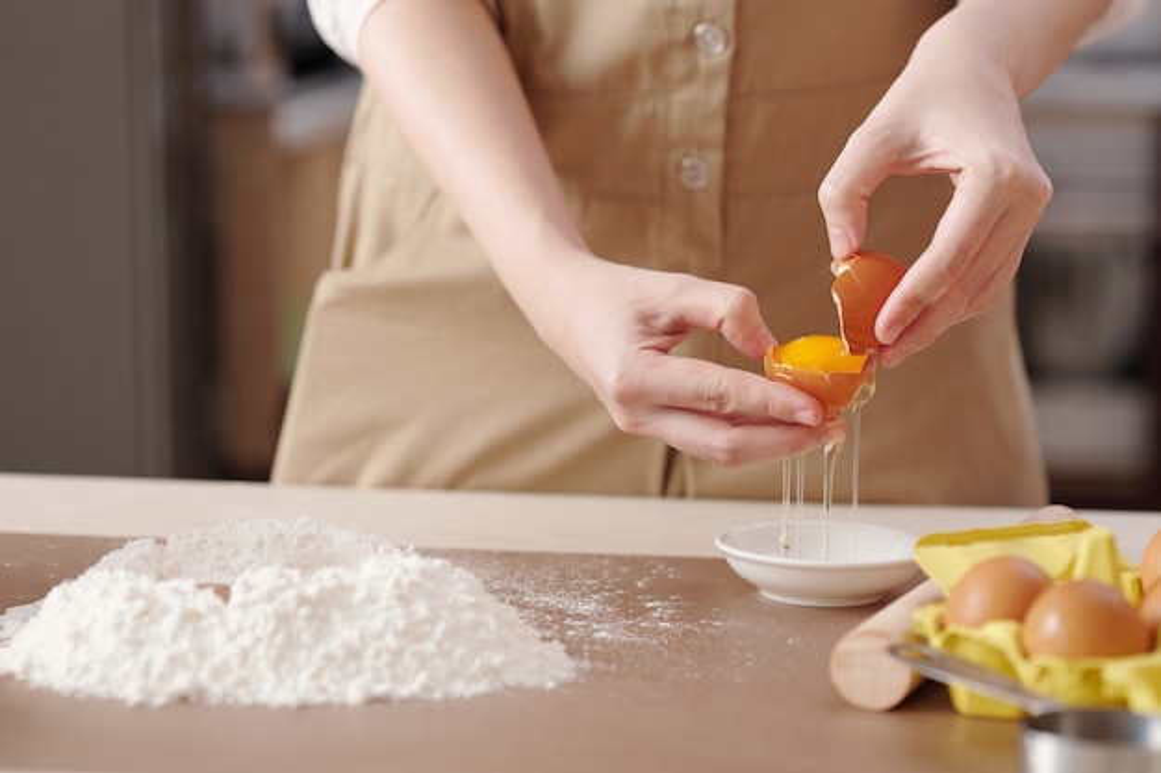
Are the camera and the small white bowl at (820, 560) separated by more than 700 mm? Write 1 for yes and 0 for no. 1
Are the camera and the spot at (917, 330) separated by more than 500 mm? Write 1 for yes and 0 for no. 1
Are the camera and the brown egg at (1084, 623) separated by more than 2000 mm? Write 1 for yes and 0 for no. 0
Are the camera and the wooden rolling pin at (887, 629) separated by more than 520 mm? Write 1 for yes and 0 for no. 1
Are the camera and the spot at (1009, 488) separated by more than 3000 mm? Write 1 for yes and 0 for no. 0
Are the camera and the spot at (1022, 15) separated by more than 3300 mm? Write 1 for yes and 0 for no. 0
